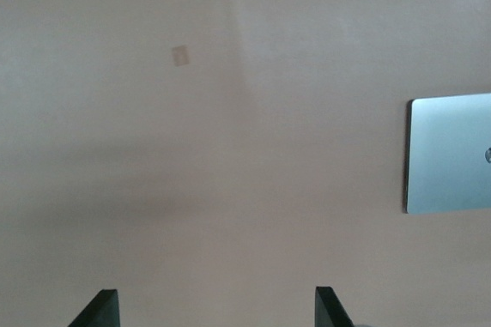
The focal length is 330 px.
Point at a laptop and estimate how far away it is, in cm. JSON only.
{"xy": [458, 160], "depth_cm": 58.9}
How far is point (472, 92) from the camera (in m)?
0.56
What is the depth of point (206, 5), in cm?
51.7
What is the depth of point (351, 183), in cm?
59.8
